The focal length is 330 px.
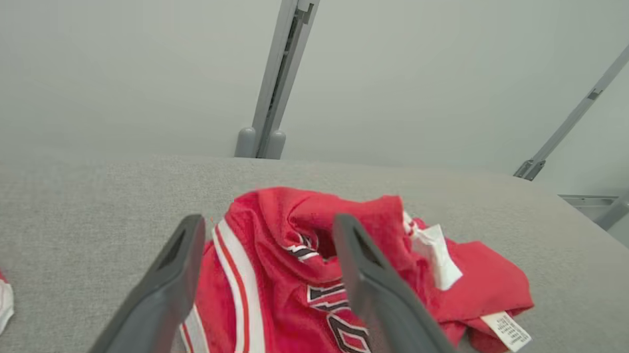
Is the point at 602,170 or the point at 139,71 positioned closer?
the point at 139,71

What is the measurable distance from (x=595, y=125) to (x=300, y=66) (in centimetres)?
108.9

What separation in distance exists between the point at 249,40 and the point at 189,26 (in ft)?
0.347

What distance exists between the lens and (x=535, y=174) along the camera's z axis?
1235mm

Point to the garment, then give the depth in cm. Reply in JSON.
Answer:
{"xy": [276, 318], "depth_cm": 19.2}

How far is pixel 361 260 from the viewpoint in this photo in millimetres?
84

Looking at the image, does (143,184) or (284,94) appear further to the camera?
(284,94)

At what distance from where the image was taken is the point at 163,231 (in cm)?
25.2

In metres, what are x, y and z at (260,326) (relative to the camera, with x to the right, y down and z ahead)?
(-0.030, 0.087, 0.180)

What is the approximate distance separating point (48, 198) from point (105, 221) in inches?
2.21

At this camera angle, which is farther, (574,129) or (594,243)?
(574,129)

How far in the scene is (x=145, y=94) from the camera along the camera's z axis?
58.8 centimetres

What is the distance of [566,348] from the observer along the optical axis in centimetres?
29.5

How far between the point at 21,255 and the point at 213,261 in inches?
5.34

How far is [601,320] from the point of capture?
351 mm

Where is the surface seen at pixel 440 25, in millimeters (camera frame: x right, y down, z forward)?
(260, -314, 730)

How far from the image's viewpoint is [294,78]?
0.681 m

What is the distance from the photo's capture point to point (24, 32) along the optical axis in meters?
0.459
